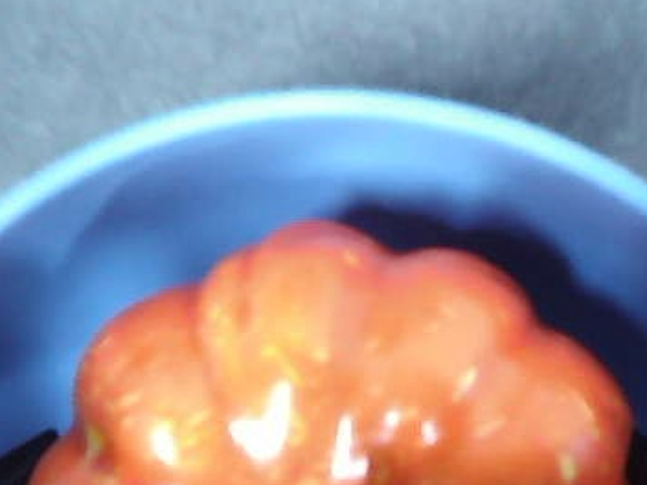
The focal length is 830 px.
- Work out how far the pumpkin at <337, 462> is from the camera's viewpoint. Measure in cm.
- 9.0 cm
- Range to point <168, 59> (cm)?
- 16.3 cm
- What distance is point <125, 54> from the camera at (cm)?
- 16.4 cm
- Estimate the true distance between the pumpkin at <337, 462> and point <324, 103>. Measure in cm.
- 4.4 cm
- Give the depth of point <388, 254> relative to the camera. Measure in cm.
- 10.8 cm
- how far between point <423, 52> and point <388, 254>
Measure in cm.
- 6.5 cm
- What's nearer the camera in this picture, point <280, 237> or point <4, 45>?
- point <280, 237>
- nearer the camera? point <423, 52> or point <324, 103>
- point <324, 103>
